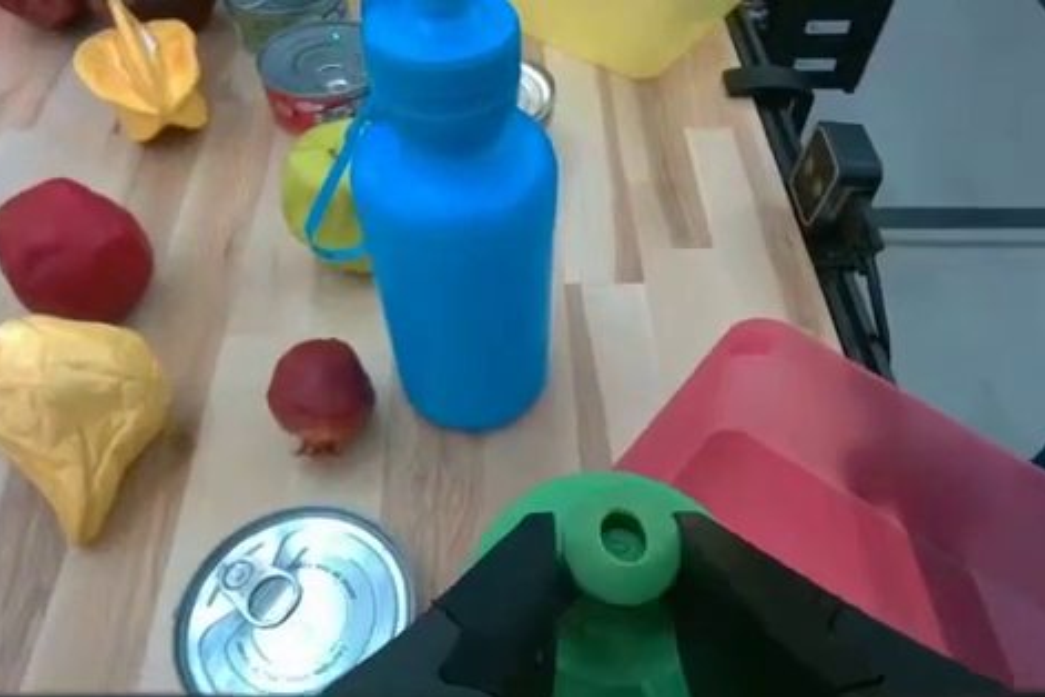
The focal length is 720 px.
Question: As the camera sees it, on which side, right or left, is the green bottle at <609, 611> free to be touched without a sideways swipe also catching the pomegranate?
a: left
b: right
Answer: b: right

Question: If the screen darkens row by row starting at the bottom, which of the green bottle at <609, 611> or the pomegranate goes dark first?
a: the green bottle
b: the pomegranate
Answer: a: the green bottle

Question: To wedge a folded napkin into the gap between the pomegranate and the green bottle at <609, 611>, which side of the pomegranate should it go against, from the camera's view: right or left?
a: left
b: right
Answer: b: right

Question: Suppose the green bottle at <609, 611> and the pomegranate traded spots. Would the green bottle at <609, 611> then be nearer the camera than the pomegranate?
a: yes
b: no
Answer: b: no

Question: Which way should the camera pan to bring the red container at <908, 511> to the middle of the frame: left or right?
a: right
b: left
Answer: a: right

